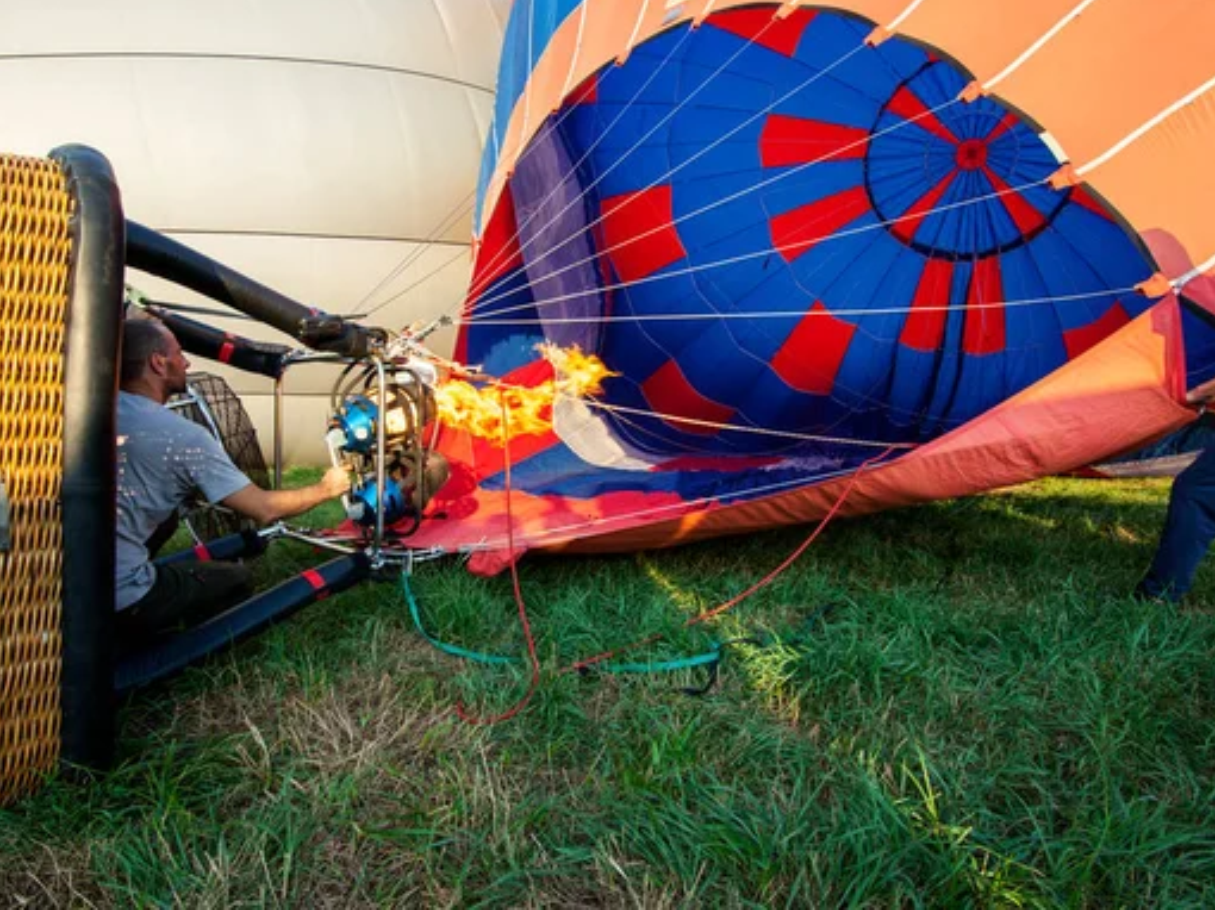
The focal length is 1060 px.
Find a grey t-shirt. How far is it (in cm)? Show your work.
Pixel: (158, 482)
Edge pixels: (122, 608), (177, 415)
Size in pixels = sqrt((177 - 122)^2 + (608 - 415)^2) = 201 px
Physical size: about 56.9 cm
Distance = focal length * physical size / size in pixels = 1060 * 56.9 / 201 = 300.1 cm
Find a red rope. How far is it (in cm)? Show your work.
Pixel: (744, 591)
Edge pixels: (558, 672), (894, 449)
Size in pixels = sqrt((894 - 558)^2 + (672 - 449)^2) = 403 px
Physical size: about 139.3 cm
Distance = focal length * physical size / size in pixels = 1060 * 139.3 / 403 = 366.4 cm
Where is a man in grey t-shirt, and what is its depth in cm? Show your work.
Pixel: (167, 484)
Edge pixels: (158, 322), (194, 622)
Size in pixels = sqrt((194 - 158)^2 + (622 - 322)^2) = 302 px
Physical size: about 86.8 cm
Distance = focal length * physical size / size in pixels = 1060 * 86.8 / 302 = 304.7 cm
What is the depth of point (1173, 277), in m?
3.366
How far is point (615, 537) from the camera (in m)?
4.002
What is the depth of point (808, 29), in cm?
562.5
